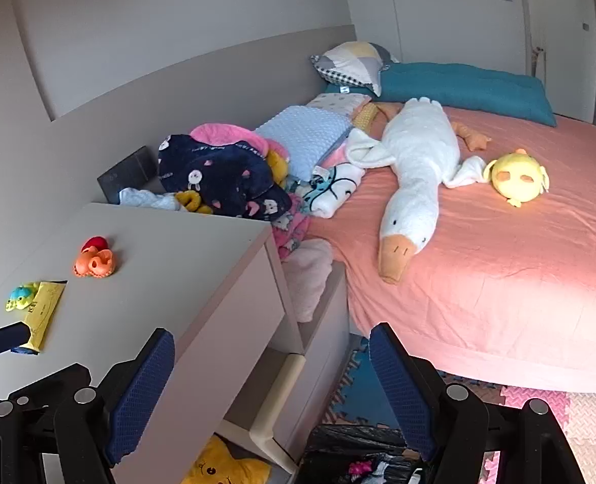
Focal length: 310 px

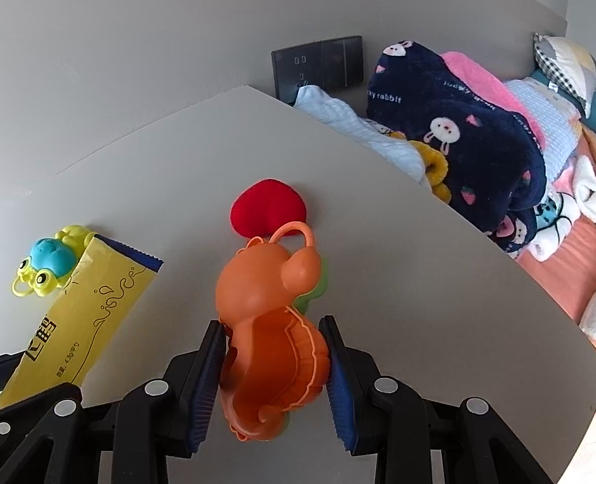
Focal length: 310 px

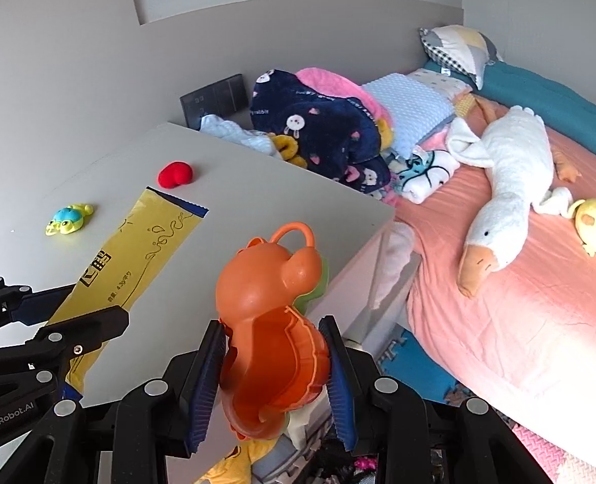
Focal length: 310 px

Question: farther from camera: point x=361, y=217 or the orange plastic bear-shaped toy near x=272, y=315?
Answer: Point x=361, y=217.

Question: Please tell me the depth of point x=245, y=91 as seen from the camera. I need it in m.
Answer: Around 0.68 meters.

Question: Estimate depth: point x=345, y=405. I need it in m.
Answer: Around 0.08 meters.

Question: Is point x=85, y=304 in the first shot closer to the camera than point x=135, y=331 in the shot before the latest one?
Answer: No.

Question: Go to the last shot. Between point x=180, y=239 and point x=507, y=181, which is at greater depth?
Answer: Point x=507, y=181.

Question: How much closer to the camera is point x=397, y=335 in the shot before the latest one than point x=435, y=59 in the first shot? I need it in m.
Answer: 2.03 meters.

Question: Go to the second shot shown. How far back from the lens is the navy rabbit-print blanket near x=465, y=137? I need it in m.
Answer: Around 0.33 meters.

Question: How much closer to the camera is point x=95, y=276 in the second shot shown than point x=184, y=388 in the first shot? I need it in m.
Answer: 0.15 meters.

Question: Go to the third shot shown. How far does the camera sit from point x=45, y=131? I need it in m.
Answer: Around 0.38 meters.

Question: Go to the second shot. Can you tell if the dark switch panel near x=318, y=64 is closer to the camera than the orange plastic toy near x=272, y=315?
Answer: No.

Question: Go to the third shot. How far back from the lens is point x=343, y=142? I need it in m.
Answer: Around 0.54 meters.

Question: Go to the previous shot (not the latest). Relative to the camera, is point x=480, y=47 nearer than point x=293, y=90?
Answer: No.

